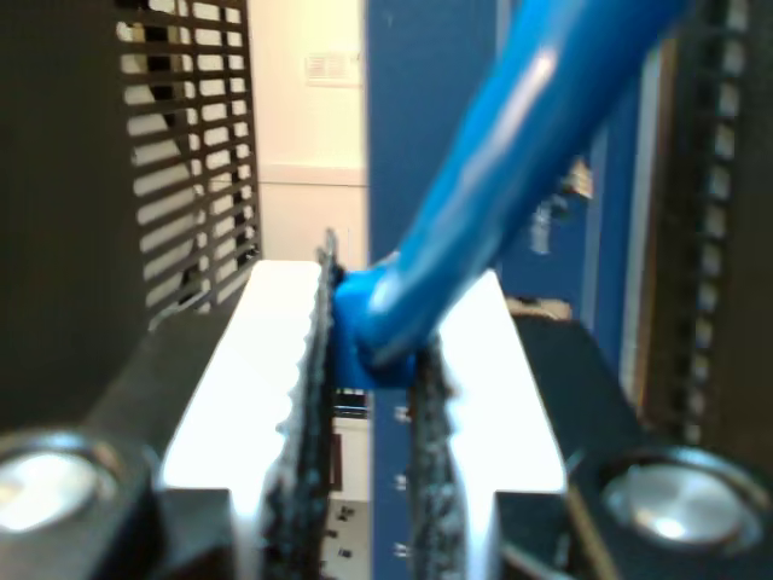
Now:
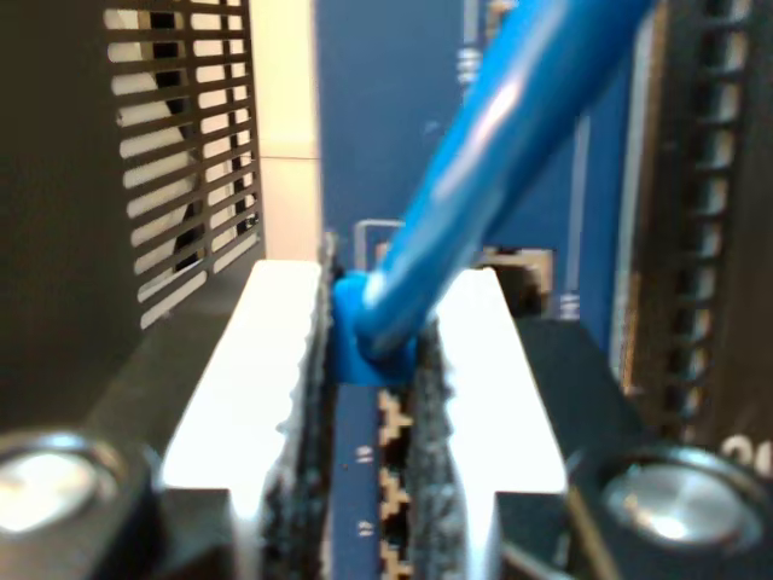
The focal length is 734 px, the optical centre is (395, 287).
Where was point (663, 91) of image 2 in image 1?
[671, 131]
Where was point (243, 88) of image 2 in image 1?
[242, 103]
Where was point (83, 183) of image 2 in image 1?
[92, 193]
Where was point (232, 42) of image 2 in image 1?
[231, 58]
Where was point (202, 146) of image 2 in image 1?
[202, 159]
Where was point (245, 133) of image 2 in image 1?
[244, 148]
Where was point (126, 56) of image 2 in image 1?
[134, 71]
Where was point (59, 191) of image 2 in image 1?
[69, 201]
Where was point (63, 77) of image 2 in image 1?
[75, 92]
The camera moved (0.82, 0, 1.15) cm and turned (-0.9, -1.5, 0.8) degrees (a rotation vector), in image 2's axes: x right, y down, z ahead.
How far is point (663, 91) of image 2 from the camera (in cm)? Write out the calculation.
In image 1: (671, 131)
Lens distortion: small
With the camera's turn undone = (671, 131) rotated by (0.9, 1.5, -0.8) degrees = (692, 113)
Shift in x = 692 − 663 = 29 px
Pixels from centre = 692 − 395 = 297 px
Depth = (focal length × move right − pixels from centre × move ahead) ÷ shift = (734 × 0.82 − 297 × 1.15) ÷ 29 = (601.88 − 341.55) ÷ 29 = 260.33 ÷ 29 = 9.0 cm
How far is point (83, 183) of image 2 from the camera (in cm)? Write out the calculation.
In image 1: (92, 193)
Lens distortion: small
With the camera's turn undone = (92, 193) rotated by (0.9, 1.5, -0.8) degrees = (112, 186)
Shift in x = 112 − 83 = 29 px
Pixels from centre = 112 − 395 = -283 px
Depth = (focal length × move right − pixels from centre × move ahead) ÷ shift = (734 × 0.82 − (-283) × 1.15) ÷ 29 = (601.88 − (-325.45)) ÷ 29 = 927.33 ÷ 29 = 32.0 cm
